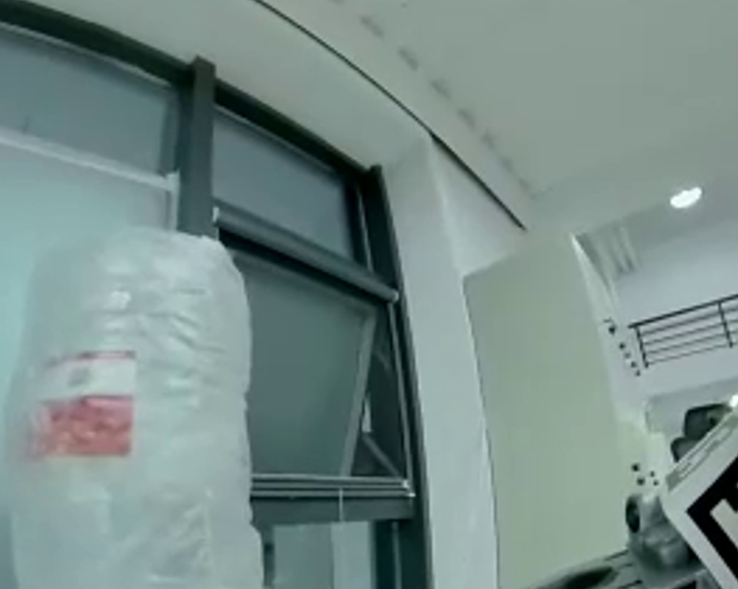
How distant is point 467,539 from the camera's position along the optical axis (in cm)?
136.5

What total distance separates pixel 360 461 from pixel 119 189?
131.4 cm

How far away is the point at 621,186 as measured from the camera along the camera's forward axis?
295.8 centimetres

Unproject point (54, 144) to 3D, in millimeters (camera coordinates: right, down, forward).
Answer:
(-885, -520, 1097)

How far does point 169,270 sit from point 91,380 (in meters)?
0.149

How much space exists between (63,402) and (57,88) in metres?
1.412

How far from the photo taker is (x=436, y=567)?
1387mm

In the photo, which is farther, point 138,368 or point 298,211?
point 298,211

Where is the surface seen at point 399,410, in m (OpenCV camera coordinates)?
(0.134, 0.457, 1.687)

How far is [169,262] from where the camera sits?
43.5cm

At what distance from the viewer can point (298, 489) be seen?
1.134m

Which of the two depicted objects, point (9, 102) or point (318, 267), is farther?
point (318, 267)

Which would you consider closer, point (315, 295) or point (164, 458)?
point (164, 458)

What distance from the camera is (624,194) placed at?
2.929m

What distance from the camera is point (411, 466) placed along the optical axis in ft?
5.180

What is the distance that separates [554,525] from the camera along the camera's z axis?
1219 millimetres

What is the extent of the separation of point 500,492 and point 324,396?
0.715 meters

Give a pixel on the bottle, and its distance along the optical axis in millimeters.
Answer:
[138,452], 316 millimeters
